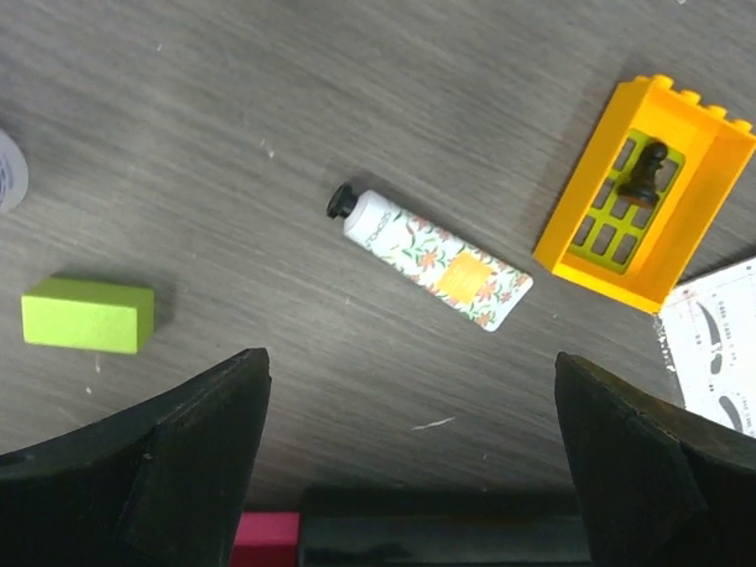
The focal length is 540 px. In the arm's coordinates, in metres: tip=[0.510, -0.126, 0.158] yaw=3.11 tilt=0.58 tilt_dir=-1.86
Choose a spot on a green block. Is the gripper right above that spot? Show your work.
Green block: pixel (88, 316)
Spot straight below the gripper: (369, 254)
Gap right in the picture ≈ -0.132 m
Gap up in the picture ≈ -0.019 m
Picture right, in the arm's axes = (cos(yaw), sin(yaw)) = (cos(3.11), sin(3.11)) = (-1.000, 0.032)
Picture up, in the arm's axes = (-sin(yaw), cos(yaw)) = (-0.032, -1.000)
Move = gap right * picture right + gap up * picture up = -0.132 * (-1.000, 0.032) + (-0.019) * (-0.032, -1.000) = (0.133, 0.015) m
Target = tip + move = (0.510, -0.126) + (0.133, 0.015) = (0.643, -0.111) m
Distance to move = sqrt(0.133^2 + 0.015^2) = 0.134 m
Lined up (within 0.02 m)? 0.134 >= 0.02, so no
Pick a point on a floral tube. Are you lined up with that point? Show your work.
Floral tube: pixel (436, 258)
Spot straight below the gripper: (369, 254)
Gap right in the picture ≈ 0.032 m
Gap up in the picture ≈ 0.001 m
Picture right, in the arm's axes = (cos(yaw), sin(yaw)) = (cos(3.11), sin(3.11)) = (-1.000, 0.032)
Picture up, in the arm's axes = (-sin(yaw), cos(yaw)) = (-0.032, -1.000)
Move = gap right * picture right + gap up * picture up = 0.032 * (-1.000, 0.032) + 0.001 * (-0.032, -1.000) = (-0.032, 0.000) m
Target = tip + move = (0.510, -0.126) + (-0.032, 0.000) = (0.478, -0.126) m
Distance to move = sqrt((-0.032)^2 + 0.000^2) = 0.032 m
Lined up (within 0.02 m)? 0.032 >= 0.02, so no
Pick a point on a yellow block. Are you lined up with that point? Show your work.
Yellow block: pixel (646, 191)
Spot straight below the gripper: (369, 254)
Gap right in the picture ≈ 0.137 m
Gap up in the picture ≈ 0.033 m
Picture right, in the arm's axes = (cos(yaw), sin(yaw)) = (cos(3.11), sin(3.11)) = (-1.000, 0.032)
Picture up, in the arm's axes = (-sin(yaw), cos(yaw)) = (-0.032, -1.000)
Move = gap right * picture right + gap up * picture up = 0.137 * (-1.000, 0.032) + 0.033 * (-0.032, -1.000) = (-0.138, -0.029) m
Target = tip + move = (0.510, -0.126) + (-0.138, -0.029) = (0.372, -0.155) m
Distance to move = sqrt((-0.138)^2 + (-0.029)^2) = 0.141 m
Lined up (within 0.02 m)? 0.141 >= 0.02, so no
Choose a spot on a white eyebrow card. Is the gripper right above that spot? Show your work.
White eyebrow card: pixel (749, 347)
Spot straight below the gripper: (369, 254)
Gap right in the picture ≈ 0.226 m
Gap up in the picture ≈ -0.062 m
Picture right, in the arm's axes = (cos(yaw), sin(yaw)) = (cos(3.11), sin(3.11)) = (-1.000, 0.032)
Picture up, in the arm's axes = (-sin(yaw), cos(yaw)) = (-0.032, -1.000)
Move = gap right * picture right + gap up * picture up = 0.226 * (-1.000, 0.032) + (-0.062) * (-0.032, -1.000) = (-0.224, 0.069) m
Target = tip + move = (0.510, -0.126) + (-0.224, 0.069) = (0.286, -0.057) m
Distance to move = sqrt((-0.224)^2 + 0.069^2) = 0.234 m
Lined up (within 0.02 m)? 0.234 >= 0.02, so no
